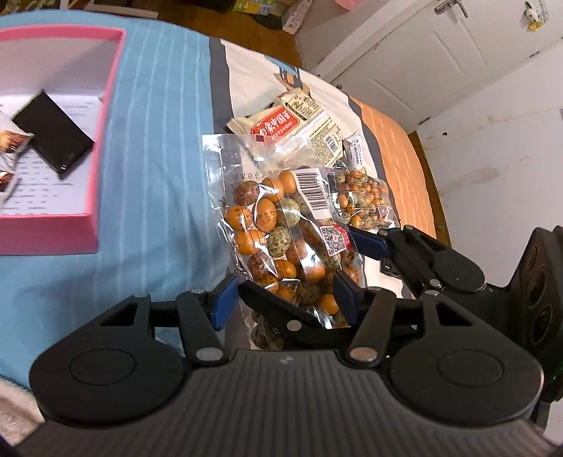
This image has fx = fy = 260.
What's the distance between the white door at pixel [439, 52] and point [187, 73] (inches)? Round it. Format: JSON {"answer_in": 56}
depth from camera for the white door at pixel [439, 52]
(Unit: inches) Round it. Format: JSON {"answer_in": 42}
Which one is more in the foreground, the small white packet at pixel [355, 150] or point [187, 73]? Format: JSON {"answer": "point [187, 73]"}
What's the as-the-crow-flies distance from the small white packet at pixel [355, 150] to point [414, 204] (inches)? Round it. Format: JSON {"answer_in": 9}
